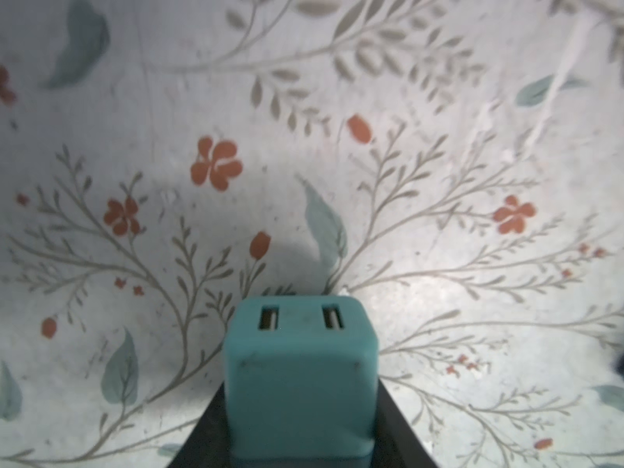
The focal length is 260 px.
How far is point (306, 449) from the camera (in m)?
0.069
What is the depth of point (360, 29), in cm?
8.0
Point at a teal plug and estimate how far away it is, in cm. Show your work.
Location: (299, 365)
Edge pixels: (224, 381), (378, 381)
Span in pixels = 378 − 224 = 154 px
True span ≈ 4.0 cm
Depth = focal length × true span / span in pixels = 260 × 4.0 / 154 = 6.8 cm
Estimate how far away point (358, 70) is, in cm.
8.2
